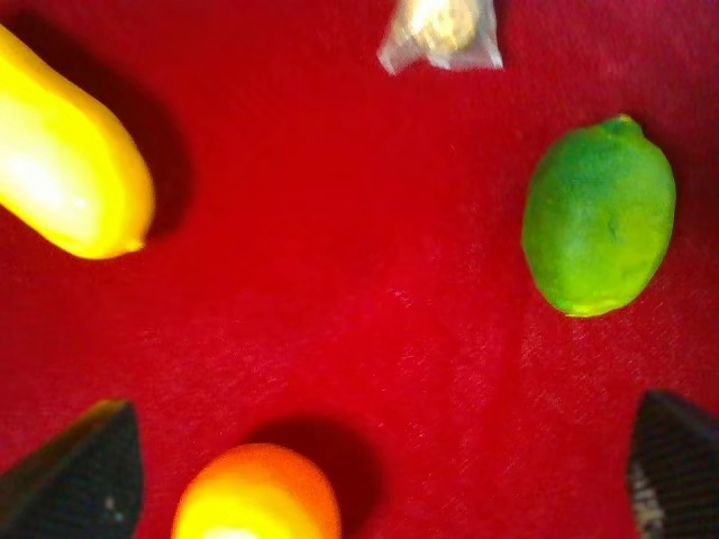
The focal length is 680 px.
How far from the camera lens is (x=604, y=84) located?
1.082 feet

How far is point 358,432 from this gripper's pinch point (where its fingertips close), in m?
0.233

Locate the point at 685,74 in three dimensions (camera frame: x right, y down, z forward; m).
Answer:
(0.153, -0.095, 0.329)

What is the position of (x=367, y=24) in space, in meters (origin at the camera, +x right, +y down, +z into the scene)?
(0.001, -0.118, 0.325)

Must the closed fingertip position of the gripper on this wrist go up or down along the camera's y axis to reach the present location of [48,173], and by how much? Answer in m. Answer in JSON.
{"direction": "up", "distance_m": 0.070}

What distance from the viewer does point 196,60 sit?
0.326m

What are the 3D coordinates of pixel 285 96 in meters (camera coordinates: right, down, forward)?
(-0.039, -0.085, 0.329)

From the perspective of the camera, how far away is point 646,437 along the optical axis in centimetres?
11.7

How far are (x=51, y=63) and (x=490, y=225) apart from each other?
224 millimetres

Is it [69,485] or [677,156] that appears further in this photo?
[677,156]

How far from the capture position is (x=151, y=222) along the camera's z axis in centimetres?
33.6

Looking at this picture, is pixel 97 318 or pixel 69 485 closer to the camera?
pixel 69 485

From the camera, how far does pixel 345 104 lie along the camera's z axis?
0.329 m

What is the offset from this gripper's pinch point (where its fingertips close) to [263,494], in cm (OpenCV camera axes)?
(-4.7, 6.5, 17.0)

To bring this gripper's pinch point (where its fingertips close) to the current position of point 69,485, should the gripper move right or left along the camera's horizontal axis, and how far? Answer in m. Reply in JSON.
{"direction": "left", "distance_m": 0.045}

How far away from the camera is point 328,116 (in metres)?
0.330

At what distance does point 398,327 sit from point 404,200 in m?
0.064

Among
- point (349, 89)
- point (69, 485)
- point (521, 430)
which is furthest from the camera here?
point (521, 430)

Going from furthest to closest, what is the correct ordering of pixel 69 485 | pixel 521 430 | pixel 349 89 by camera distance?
pixel 521 430 > pixel 349 89 > pixel 69 485

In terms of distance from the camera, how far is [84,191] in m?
0.281

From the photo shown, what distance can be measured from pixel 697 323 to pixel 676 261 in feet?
0.112

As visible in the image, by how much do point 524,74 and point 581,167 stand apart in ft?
0.223

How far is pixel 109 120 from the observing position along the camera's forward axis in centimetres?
29.4

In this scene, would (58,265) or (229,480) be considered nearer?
(229,480)

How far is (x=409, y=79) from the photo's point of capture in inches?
12.92

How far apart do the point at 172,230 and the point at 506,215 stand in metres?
0.165

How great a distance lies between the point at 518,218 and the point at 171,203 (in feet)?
0.561
